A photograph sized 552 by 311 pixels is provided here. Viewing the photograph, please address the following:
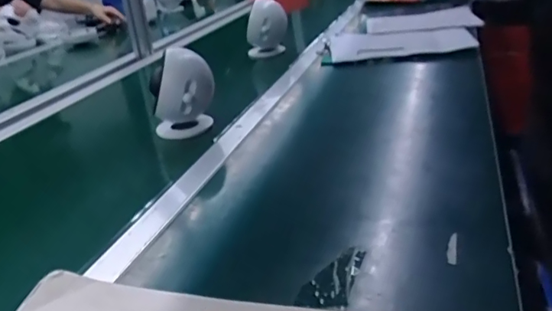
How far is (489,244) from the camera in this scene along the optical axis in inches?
18.03

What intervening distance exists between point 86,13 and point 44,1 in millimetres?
140

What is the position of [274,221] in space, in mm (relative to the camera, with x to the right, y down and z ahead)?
(-1, 71, 535)

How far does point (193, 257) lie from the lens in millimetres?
494

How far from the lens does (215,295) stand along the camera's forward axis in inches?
17.49

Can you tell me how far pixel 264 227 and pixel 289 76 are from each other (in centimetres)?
72.3

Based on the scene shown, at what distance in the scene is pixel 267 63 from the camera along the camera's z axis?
48.76 inches

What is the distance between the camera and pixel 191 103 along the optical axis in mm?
750

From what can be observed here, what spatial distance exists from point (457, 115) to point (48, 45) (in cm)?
133.7

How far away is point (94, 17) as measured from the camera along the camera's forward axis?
174.4cm

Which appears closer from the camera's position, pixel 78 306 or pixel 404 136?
pixel 78 306

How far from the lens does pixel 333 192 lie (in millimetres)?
589

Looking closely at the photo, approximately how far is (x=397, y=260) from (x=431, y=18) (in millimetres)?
1011

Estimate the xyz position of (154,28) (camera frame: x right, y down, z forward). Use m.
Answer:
(-0.440, -0.459, 1.816)

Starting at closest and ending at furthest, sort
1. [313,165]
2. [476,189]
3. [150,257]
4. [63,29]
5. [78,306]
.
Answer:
[78,306] < [150,257] < [476,189] < [313,165] < [63,29]

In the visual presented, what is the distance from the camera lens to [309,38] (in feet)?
7.638

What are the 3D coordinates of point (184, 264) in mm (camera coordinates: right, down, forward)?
(-88, 105, 484)

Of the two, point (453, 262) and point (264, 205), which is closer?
point (453, 262)

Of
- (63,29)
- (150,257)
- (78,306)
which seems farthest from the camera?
(63,29)

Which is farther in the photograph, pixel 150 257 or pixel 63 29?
pixel 63 29

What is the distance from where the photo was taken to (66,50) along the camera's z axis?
5.241 feet

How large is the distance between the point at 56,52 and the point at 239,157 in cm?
115.7

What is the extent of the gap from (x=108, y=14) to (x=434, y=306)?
5.348 feet
